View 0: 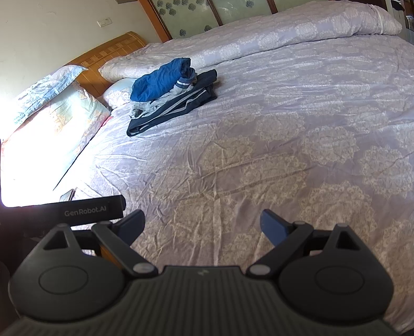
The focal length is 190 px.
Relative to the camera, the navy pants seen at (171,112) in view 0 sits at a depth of 59 cm.
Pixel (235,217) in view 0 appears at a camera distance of 26 cm.
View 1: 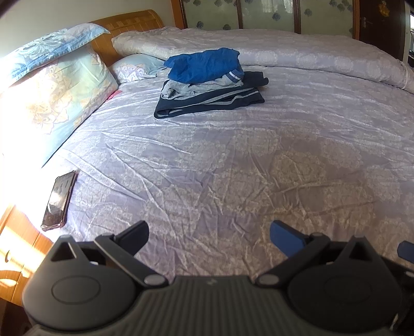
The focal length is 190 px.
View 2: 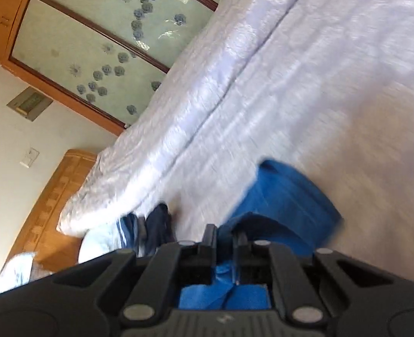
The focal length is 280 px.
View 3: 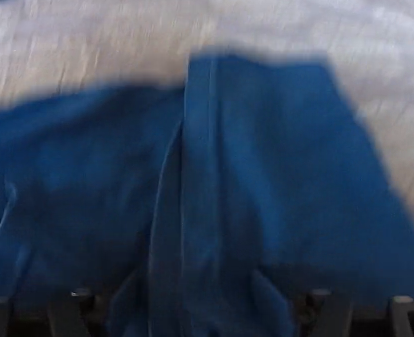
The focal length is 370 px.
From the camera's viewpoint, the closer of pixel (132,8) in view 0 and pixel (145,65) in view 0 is pixel (145,65) in view 0.
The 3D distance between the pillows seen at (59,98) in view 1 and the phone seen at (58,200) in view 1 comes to 44 cm.
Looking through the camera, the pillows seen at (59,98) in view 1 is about 50 cm away.
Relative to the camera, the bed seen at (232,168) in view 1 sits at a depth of 35 cm.
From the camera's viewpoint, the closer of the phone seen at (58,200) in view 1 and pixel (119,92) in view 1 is the phone seen at (58,200) in view 1.
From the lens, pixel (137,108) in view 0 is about 60 cm away.
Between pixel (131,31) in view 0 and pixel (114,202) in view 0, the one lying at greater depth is pixel (131,31) in view 0.
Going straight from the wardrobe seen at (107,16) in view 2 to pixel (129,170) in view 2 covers 140 cm.
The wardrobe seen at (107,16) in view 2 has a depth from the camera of 191 cm.
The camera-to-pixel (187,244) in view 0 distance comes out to 26 cm.
